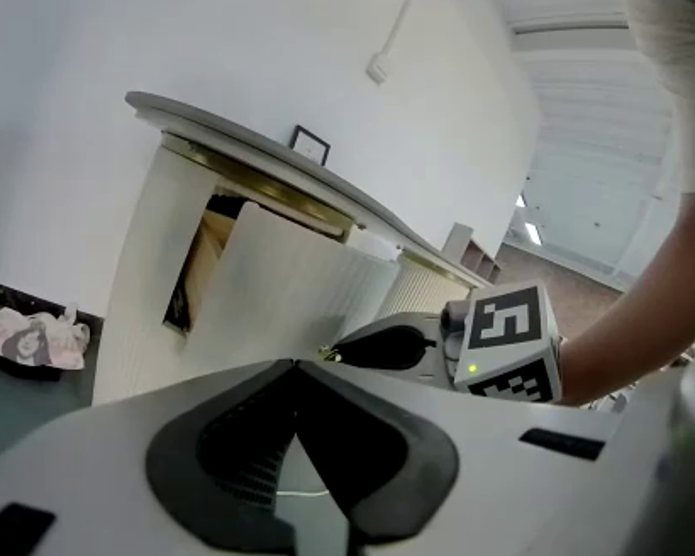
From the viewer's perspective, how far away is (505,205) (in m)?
2.018

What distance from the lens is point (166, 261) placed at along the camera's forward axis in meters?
0.289

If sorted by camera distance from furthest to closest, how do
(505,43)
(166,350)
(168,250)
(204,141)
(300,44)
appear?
(505,43), (300,44), (166,350), (168,250), (204,141)

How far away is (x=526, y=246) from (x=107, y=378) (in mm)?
7026

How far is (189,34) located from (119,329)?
773mm

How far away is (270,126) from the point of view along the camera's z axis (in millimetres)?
694

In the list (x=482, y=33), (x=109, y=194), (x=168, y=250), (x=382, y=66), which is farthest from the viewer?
(x=482, y=33)

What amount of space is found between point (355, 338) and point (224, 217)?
207mm

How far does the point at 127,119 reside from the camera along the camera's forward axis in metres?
0.444

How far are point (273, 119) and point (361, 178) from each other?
43.6 centimetres

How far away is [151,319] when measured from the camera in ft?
1.016

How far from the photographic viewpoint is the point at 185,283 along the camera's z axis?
30.2cm

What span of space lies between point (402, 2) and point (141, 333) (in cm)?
144.5

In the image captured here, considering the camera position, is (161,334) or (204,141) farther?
(161,334)

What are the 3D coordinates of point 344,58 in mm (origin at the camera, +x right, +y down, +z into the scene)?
(20, -782, 723)

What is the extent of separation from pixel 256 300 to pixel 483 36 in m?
1.947

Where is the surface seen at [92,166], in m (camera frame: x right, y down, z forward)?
(-0.684, -0.277, 0.441)

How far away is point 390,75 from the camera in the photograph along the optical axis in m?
0.860

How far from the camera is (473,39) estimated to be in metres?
1.053

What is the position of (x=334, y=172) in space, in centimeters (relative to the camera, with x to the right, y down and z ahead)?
(-4.1, -39.8, 91.1)

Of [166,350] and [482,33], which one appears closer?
[166,350]

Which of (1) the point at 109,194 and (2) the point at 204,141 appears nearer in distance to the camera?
(2) the point at 204,141

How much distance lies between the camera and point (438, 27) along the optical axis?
88.5 centimetres
